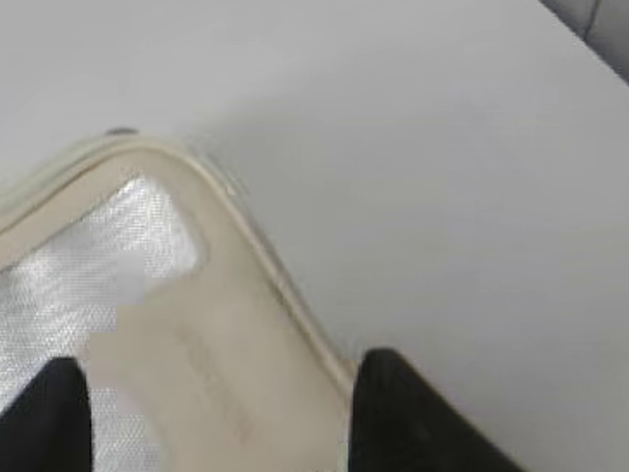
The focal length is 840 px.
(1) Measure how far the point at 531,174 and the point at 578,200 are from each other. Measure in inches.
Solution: 0.9 inches
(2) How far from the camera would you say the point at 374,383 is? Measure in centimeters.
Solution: 10.7 centimeters
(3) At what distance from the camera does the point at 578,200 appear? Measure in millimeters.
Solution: 379 millimeters
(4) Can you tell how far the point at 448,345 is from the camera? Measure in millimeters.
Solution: 345 millimeters
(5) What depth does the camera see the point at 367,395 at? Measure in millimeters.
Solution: 108 millimeters
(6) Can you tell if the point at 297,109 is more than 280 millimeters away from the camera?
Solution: yep
